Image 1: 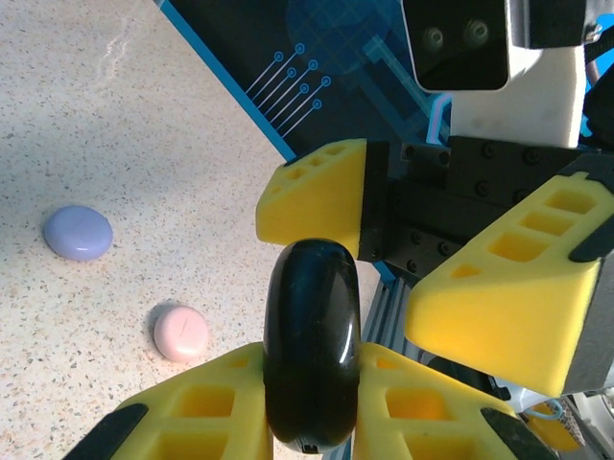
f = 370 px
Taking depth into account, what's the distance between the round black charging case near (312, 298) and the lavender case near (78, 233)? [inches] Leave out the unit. 11.4
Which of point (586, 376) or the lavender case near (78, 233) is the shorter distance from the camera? point (586, 376)
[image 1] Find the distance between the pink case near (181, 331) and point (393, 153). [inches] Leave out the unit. 19.4
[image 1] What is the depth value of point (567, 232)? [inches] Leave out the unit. 3.4
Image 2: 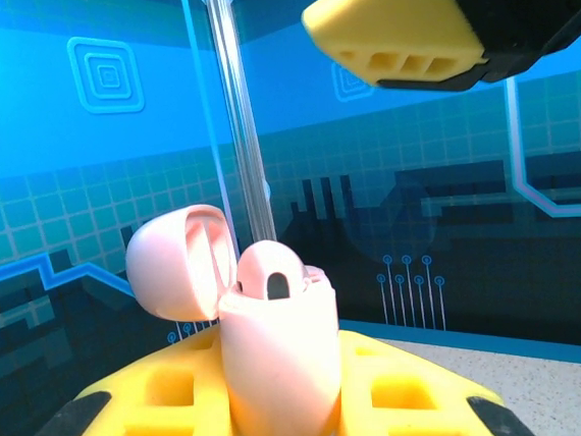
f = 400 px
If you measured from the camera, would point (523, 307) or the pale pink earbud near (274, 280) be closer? pale pink earbud near (274, 280)
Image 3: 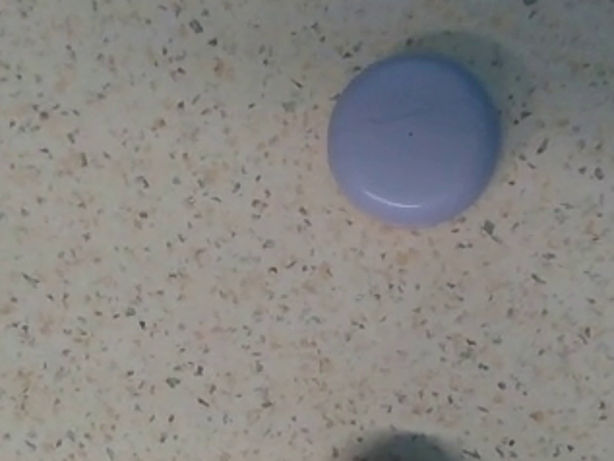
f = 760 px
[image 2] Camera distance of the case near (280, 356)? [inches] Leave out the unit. 2.3
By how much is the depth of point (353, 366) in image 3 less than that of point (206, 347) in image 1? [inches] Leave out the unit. 3.8
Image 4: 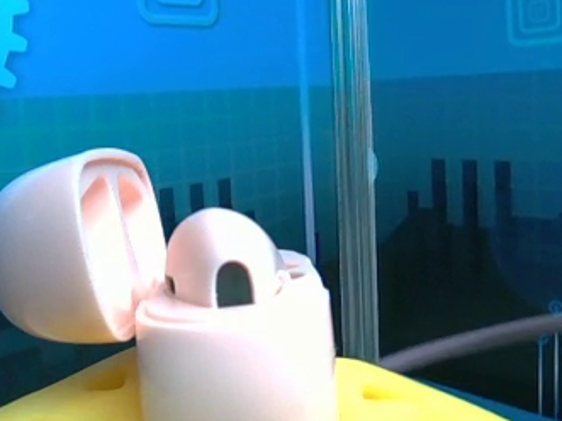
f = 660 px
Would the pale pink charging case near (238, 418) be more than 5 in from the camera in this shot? nope
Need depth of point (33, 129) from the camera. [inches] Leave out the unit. 24.1
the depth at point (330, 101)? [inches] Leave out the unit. 36.2
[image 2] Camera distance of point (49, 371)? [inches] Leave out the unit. 20.6
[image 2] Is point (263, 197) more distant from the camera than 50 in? nope
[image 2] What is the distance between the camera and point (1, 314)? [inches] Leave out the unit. 19.0
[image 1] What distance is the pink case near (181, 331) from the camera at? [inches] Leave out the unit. 12.4
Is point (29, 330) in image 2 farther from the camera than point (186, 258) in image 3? yep
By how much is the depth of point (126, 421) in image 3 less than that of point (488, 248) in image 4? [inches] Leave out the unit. 23.4
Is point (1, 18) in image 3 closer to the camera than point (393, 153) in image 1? yep
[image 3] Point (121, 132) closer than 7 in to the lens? nope
